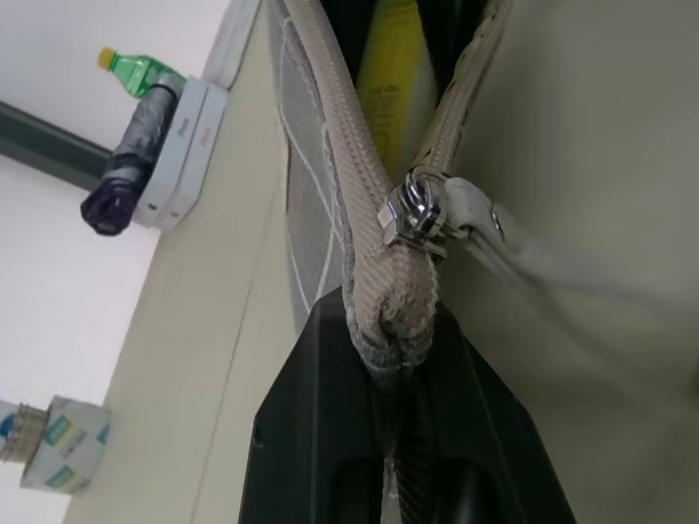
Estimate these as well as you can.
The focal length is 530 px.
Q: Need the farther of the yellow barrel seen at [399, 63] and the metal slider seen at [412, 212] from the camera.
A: The yellow barrel.
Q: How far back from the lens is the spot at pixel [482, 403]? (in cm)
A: 6.6 centimetres.
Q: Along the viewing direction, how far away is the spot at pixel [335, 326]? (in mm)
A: 75 millimetres.
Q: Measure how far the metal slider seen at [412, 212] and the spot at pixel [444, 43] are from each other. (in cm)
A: 7.4 centimetres.
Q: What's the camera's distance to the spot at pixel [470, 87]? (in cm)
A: 10.6 centimetres.
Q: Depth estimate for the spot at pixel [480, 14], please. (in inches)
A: 5.0 inches.
